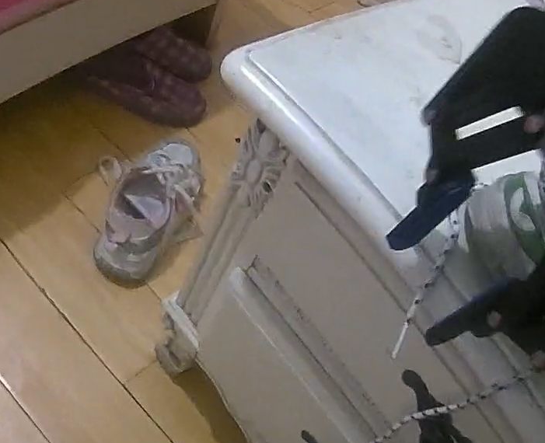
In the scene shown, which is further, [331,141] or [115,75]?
[115,75]

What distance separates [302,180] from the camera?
1.234 ft

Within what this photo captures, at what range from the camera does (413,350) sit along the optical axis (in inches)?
14.20

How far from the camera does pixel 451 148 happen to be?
0.842 ft

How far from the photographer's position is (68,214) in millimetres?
897

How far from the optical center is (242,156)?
43.8 centimetres

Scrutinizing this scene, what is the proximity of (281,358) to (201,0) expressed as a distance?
0.796 metres

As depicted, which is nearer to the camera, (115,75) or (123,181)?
(123,181)

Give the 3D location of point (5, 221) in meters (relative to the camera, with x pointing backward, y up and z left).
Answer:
(-0.855, 0.010, 0.421)

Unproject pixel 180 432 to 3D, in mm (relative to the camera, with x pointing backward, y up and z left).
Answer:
(-777, -299, 127)

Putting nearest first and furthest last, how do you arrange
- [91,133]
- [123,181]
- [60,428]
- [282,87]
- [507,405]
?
[507,405] → [282,87] → [60,428] → [123,181] → [91,133]

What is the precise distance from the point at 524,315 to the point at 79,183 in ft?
2.716

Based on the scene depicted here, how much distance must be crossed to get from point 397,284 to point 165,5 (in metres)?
0.814

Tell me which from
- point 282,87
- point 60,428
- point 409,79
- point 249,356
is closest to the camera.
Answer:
point 282,87

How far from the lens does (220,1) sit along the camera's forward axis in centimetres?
110.0

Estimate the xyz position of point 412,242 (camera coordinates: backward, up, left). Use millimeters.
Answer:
(-301, -9, -74)

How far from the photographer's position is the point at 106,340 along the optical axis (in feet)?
2.662

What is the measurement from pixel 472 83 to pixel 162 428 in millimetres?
682

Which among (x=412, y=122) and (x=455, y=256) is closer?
(x=455, y=256)

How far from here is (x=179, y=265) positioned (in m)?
0.905

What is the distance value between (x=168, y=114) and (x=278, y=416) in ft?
2.132

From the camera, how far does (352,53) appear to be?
0.390 meters

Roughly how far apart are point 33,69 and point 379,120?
67.3 cm
